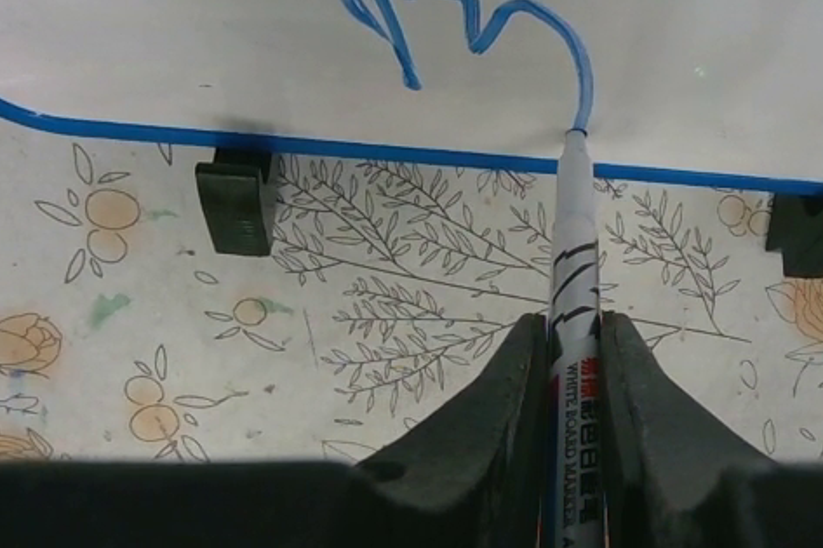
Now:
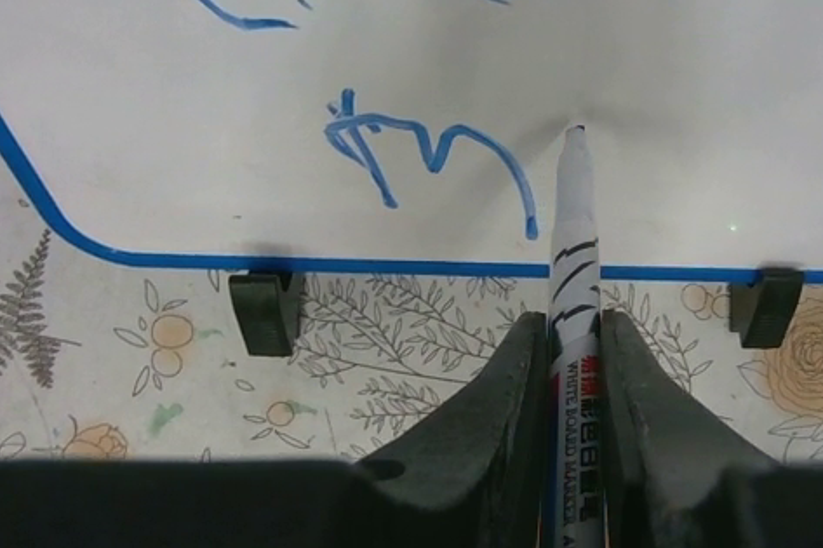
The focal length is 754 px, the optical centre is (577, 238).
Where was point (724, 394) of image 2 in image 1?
[747, 315]
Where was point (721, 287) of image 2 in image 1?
[762, 201]
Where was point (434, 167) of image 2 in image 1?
[477, 47]
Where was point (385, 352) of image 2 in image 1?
[376, 249]
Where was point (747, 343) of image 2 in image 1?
[789, 271]
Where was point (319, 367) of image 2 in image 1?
[297, 262]
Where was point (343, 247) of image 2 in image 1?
[341, 132]
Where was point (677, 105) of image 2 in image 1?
[802, 7]
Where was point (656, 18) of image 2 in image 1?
out of view
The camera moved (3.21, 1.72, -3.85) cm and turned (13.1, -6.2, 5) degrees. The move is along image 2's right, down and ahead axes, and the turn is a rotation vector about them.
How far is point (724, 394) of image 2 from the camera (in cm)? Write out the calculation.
Match in image 1: (747, 315)
Lens distortion: small
Corrected for the turn = (747, 315) rotated by (-13.1, 6.2, -5) degrees = (861, 482)
Parallax in x = 861 - 724 = 137 px
Pixels from centre = 861 - 577 = 284 px
Depth = (focal length · move right - pixels from centre · move ahead) / parallax = (754 · 3.21 - 284 · (-3.85)) / 137 = (2420.34 - (-1093.4)) / 137 = 3513.74 / 137 = 25.6 cm
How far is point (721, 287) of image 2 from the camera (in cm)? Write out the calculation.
Match in image 1: (762, 201)
Lens distortion: small
Corrected for the turn = (762, 201) rotated by (-13.1, 6.2, -5) degrees = (858, 356)
Parallax in x = 858 - 721 = 137 px
Pixels from centre = 858 - 577 = 281 px
Depth = (focal length · move right - pixels from centre · move ahead) / parallax = (754 · 3.21 - 281 · (-3.85)) / 137 = (2420.34 - (-1081.85)) / 137 = 3502.19 / 137 = 25.6 cm
